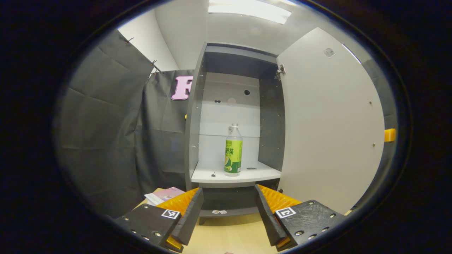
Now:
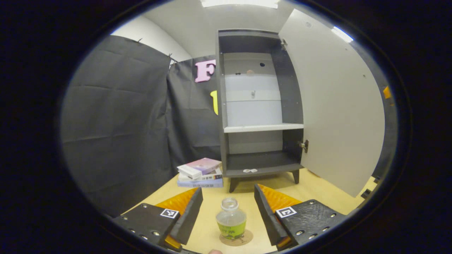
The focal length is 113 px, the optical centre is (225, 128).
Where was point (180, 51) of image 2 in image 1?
[167, 59]
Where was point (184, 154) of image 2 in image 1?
[152, 176]
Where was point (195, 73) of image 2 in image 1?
[173, 89]
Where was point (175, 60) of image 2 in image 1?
[158, 69]
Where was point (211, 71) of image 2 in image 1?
[190, 89]
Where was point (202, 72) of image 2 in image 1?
[181, 88]
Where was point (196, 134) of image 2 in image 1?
[165, 158]
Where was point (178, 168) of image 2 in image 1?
[145, 195]
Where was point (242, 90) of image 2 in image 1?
[218, 121]
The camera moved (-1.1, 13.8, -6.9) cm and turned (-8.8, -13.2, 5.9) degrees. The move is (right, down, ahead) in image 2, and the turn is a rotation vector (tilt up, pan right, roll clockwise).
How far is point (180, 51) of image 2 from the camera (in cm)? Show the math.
In image 1: (167, 59)
Lens distortion: too large to triangulate
Depth ≈ 206.4 cm
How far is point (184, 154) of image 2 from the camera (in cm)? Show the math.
In image 1: (152, 176)
Lens distortion: too large to triangulate
Depth ≈ 110.3 cm
